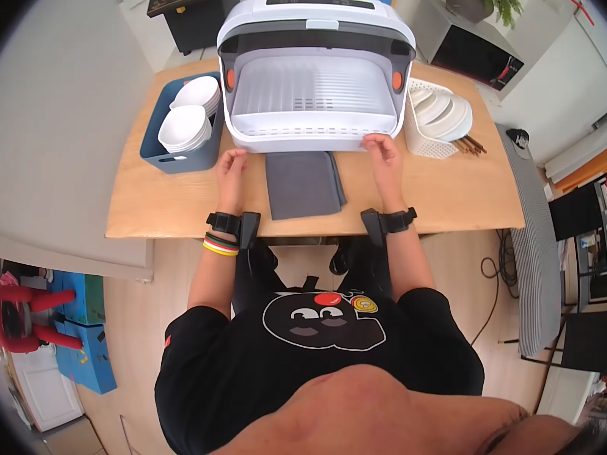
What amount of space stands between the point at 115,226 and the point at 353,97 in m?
0.709

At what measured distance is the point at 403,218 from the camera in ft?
1.226

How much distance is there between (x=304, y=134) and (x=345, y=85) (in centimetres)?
19.7

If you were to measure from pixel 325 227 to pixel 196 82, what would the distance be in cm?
47.7

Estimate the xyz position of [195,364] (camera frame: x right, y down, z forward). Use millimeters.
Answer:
(-120, 149, 201)

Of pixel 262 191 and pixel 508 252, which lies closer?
pixel 262 191

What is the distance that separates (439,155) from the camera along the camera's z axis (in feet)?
1.575

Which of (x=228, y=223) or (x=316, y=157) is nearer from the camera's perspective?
(x=228, y=223)

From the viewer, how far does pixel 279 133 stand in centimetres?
46.7

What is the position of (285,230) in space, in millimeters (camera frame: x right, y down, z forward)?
(-35, 5, 455)

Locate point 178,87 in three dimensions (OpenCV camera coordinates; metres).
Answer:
(-0.318, -0.347, 0.442)

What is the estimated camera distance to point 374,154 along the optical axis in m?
0.358

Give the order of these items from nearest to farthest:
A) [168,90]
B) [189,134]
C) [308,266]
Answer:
[189,134]
[168,90]
[308,266]

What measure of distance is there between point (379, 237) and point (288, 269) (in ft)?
2.807

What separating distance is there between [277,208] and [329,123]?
218 mm

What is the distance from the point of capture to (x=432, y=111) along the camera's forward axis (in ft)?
1.389

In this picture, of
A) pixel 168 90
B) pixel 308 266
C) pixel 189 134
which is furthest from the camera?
pixel 308 266

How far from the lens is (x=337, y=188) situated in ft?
1.502

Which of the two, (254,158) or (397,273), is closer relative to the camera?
(397,273)

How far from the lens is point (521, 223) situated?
462mm

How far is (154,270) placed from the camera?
1.227 meters

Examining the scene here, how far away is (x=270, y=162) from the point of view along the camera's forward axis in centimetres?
48.2

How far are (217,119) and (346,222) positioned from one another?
0.357 m
